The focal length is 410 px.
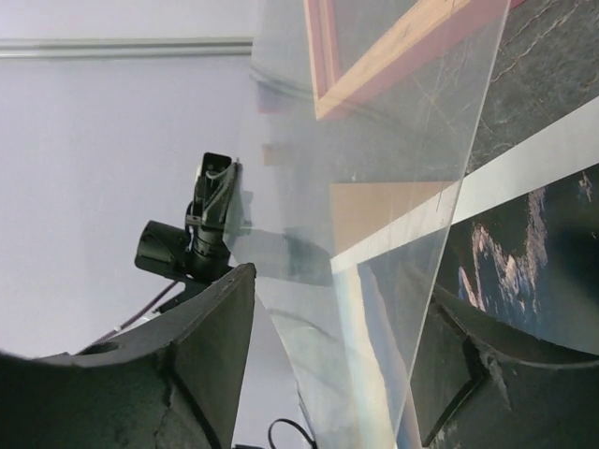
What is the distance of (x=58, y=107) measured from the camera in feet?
2.733

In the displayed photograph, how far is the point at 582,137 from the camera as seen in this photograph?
10.8 centimetres

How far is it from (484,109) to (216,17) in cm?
77.6

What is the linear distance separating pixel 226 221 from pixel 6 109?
1.970ft

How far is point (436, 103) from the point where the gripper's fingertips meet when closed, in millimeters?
99

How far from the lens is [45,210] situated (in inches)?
32.47

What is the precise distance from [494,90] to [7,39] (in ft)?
3.108

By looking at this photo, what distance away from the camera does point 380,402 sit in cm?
31.5

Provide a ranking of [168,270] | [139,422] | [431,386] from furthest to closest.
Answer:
[168,270], [431,386], [139,422]

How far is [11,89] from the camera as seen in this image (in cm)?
82.1

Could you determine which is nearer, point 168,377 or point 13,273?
point 168,377

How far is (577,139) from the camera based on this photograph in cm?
11.0

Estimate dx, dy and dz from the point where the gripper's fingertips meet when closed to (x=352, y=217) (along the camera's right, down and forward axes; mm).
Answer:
(35, -23, 184)

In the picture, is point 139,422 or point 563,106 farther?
point 563,106

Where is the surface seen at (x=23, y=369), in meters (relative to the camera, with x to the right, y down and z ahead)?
(-0.028, 0.015, 0.043)

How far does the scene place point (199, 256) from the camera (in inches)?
22.26

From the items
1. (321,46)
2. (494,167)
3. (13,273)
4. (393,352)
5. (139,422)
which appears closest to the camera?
(139,422)

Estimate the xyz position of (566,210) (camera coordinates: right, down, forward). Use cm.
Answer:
(8.1, -0.4, 11.6)

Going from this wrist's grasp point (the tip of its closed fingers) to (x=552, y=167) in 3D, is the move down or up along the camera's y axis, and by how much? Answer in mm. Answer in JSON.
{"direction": "up", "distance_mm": 35}

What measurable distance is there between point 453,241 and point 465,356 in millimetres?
118

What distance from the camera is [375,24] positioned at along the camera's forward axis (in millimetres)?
246

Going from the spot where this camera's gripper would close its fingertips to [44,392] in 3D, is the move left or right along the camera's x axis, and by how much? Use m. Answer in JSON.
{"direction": "left", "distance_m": 0.038}

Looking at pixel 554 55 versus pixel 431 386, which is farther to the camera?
pixel 554 55

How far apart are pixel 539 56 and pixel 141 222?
2.728 ft

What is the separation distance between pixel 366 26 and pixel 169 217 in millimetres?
688

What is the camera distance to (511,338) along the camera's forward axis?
76 millimetres

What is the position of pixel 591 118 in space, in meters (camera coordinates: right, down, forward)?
(0.080, -0.029, 0.104)
